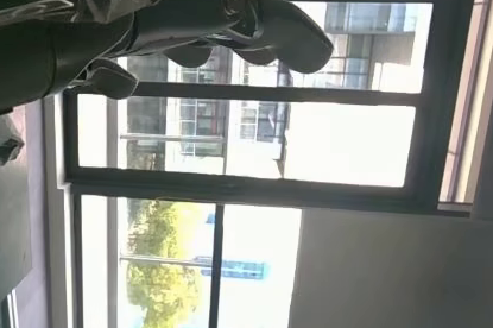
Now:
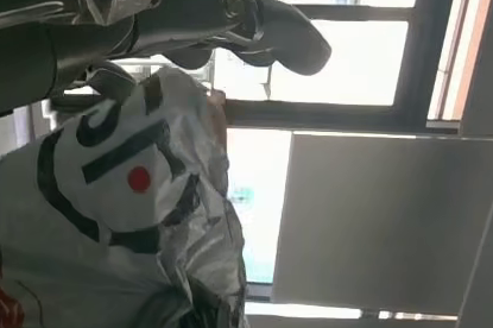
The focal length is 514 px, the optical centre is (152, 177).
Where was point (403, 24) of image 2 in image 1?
[410, 109]
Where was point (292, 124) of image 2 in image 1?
[305, 202]
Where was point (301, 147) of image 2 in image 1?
[312, 224]
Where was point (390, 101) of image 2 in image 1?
[400, 183]
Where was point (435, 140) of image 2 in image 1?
[448, 222]
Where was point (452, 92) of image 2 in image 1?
[463, 175]
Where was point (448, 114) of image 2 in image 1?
[460, 197]
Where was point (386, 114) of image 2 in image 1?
[397, 196]
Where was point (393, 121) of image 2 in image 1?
[405, 203]
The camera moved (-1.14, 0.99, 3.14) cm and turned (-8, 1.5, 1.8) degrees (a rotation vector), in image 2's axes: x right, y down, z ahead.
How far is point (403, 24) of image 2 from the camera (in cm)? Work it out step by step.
In image 1: (410, 109)
Lens distortion: small
Corrected for the turn = (410, 109) rotated by (8, -1.5, -1.8) degrees = (397, 27)
Disparity in x = 397 - 403 = -6 px, too small to triangulate
Estimated depth ≈ 287.4 cm
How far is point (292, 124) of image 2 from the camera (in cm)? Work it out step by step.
In image 1: (305, 202)
Lens distortion: small
Corrected for the turn = (305, 202) rotated by (8, -1.5, -1.8) degrees = (291, 126)
Disparity in y = 126 - 124 = 2 px, too small to triangulate
Estimated depth ≈ 321.0 cm
